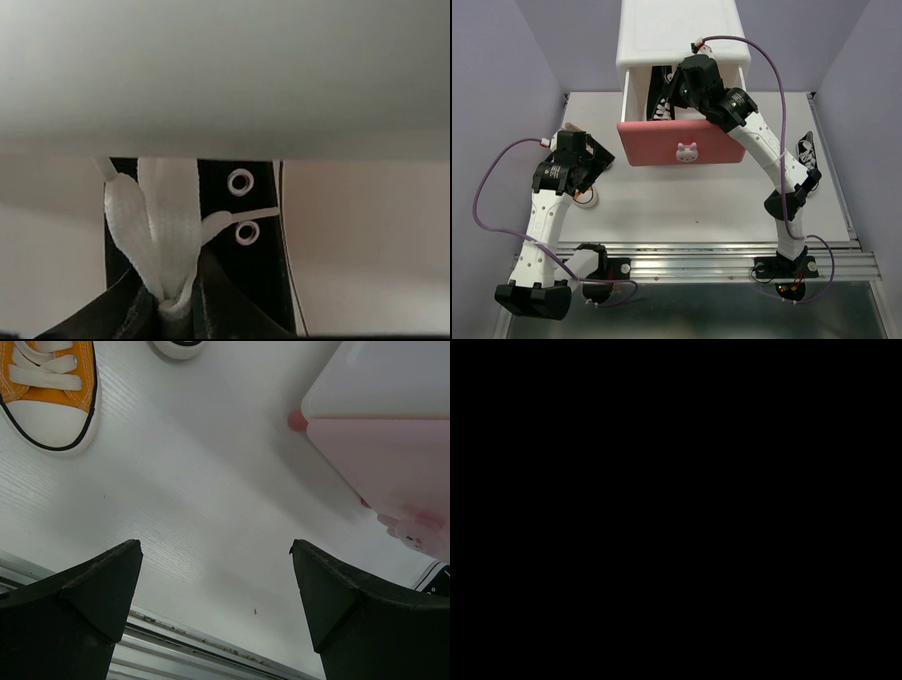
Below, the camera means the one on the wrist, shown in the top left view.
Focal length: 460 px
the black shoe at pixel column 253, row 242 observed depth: 14 cm
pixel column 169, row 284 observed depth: 11 cm
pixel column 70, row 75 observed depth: 7 cm
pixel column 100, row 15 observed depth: 7 cm
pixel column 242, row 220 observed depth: 14 cm
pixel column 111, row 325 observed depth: 8 cm
